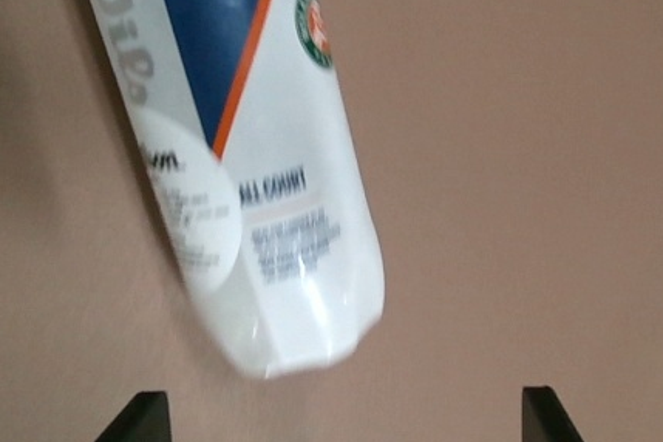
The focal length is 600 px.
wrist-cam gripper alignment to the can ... 4.3 centimetres to the left, 8.1 centimetres up.
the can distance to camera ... 19.8 centimetres.
